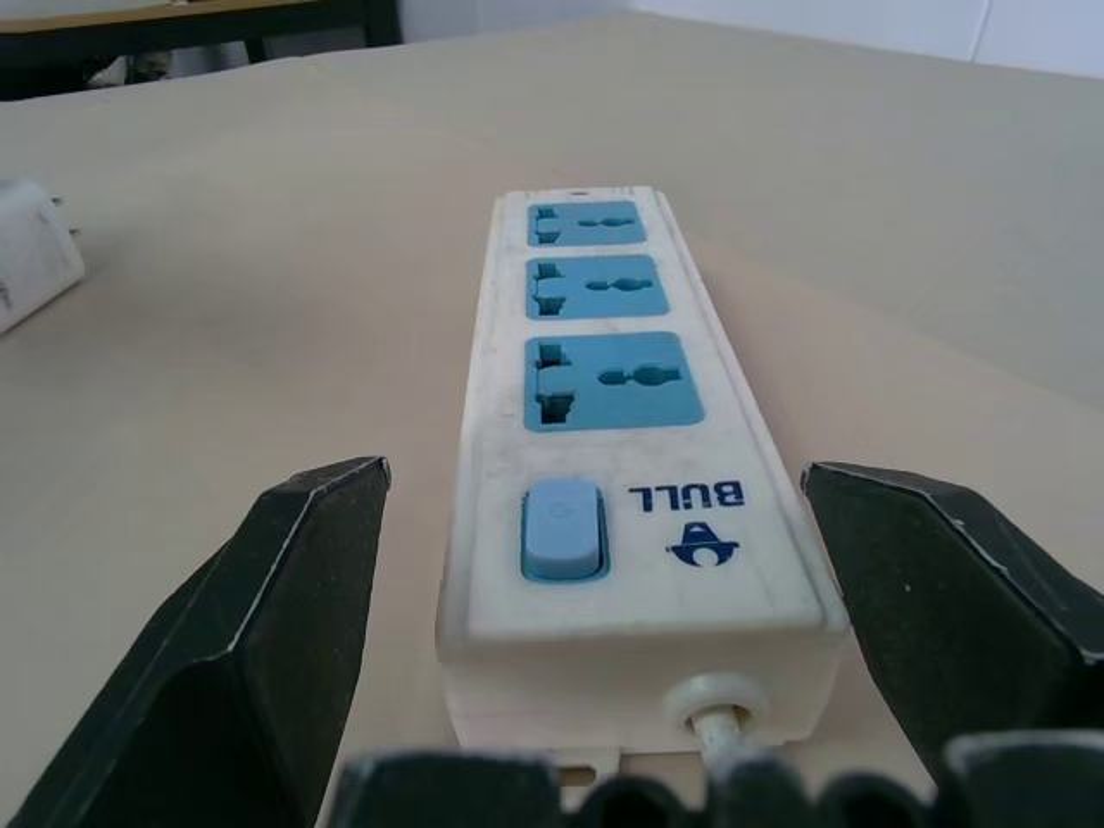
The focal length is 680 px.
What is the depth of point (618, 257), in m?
0.187
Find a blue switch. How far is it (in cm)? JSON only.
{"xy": [564, 525], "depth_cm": 10.1}
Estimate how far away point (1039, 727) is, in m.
0.060
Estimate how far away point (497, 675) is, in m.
0.093
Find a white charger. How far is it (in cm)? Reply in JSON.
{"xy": [30, 259], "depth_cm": 24.5}
